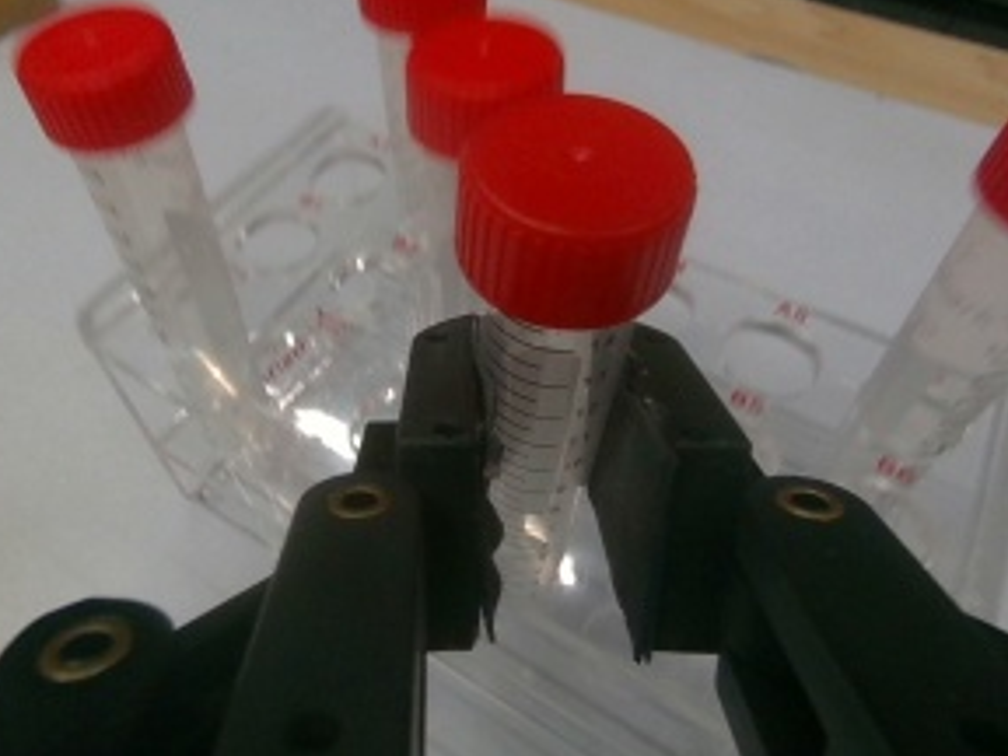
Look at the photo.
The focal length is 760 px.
The picture puts the red screw cap at (x=103, y=71) at a depth of 9.6 cm.
The real-world width of the red screw cap at (x=103, y=71) is close to 2.0 cm.
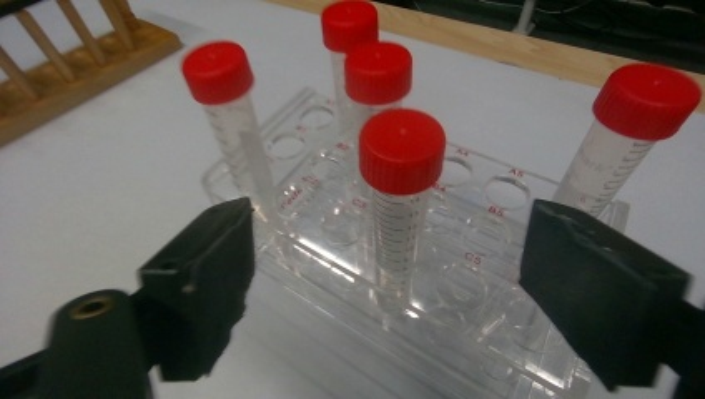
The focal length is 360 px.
The picture puts the red screw cap at (x=216, y=70) at a depth of 10.8 cm.
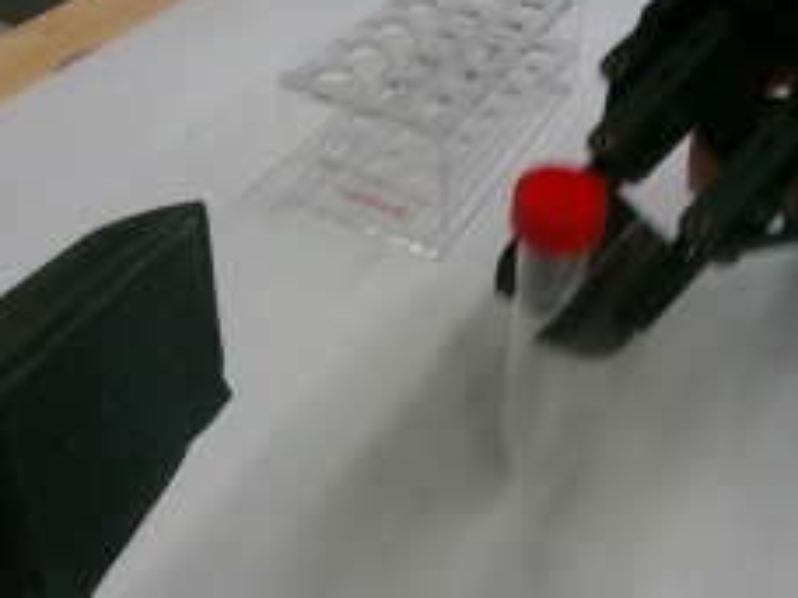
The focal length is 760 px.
The picture puts the red cap at a depth of 16.7 cm.
